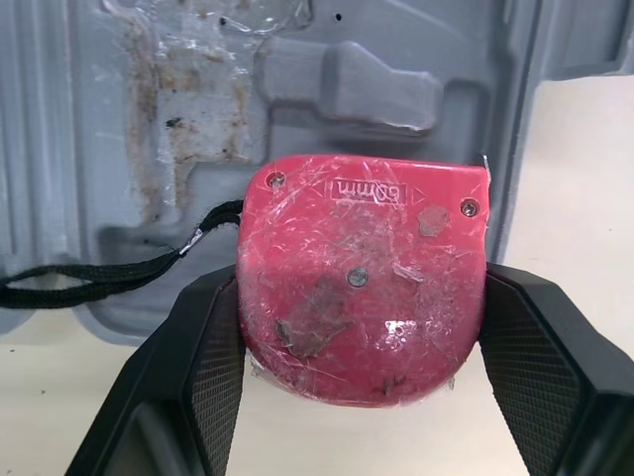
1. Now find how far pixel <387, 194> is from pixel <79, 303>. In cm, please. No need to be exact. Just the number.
8
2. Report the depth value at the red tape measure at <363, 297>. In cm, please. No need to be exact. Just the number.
8
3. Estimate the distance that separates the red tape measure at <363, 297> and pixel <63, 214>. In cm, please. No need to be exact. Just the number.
8
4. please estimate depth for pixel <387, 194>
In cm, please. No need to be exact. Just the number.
9
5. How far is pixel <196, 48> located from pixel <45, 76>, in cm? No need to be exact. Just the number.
4
